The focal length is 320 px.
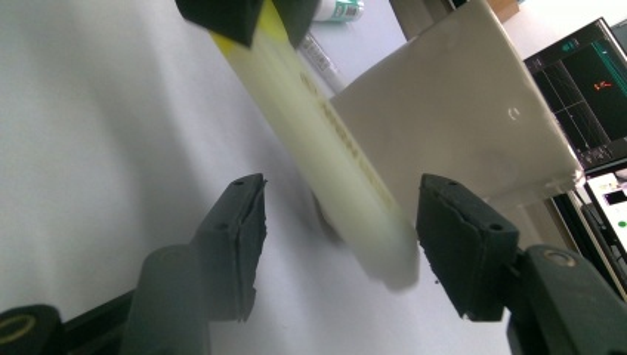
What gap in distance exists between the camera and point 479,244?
68mm

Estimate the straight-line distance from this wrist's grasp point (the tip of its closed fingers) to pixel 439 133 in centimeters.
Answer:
4.8

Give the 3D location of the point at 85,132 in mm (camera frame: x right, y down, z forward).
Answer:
(-73, -14, 102)

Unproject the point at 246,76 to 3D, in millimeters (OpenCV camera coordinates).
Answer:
(-18, -27, 86)

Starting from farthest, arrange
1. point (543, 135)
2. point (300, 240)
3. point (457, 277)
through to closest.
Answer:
point (300, 240) > point (543, 135) > point (457, 277)

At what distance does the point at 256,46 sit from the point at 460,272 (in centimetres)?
7.6

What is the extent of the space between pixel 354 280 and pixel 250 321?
70 millimetres

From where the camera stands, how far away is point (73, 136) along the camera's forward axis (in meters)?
0.099

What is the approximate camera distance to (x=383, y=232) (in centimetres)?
9.0

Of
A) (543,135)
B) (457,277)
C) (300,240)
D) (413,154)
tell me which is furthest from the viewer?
(300,240)

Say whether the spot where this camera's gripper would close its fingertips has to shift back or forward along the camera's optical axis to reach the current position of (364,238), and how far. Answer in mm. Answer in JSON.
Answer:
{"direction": "back", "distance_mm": 23}

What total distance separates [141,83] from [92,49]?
0.019 meters

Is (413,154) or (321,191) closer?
(321,191)

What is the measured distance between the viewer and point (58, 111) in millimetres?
98

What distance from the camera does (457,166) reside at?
0.396ft

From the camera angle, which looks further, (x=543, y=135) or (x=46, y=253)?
(x=543, y=135)

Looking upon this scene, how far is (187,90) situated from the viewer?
139mm

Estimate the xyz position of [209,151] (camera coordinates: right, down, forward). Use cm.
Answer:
(-4.3, -1.1, 13.4)

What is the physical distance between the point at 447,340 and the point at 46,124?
24.5 cm

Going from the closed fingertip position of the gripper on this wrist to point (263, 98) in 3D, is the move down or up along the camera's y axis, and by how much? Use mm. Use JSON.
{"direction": "up", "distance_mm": 28}

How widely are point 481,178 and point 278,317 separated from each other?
95 millimetres

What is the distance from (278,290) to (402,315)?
97mm

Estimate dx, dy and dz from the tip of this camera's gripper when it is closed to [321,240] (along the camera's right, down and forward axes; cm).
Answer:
(-0.4, 2.6, 5.1)

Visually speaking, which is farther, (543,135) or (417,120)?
(417,120)

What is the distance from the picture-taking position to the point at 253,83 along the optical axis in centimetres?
8.5

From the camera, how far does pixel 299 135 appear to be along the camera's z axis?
86mm

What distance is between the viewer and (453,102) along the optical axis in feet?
0.404
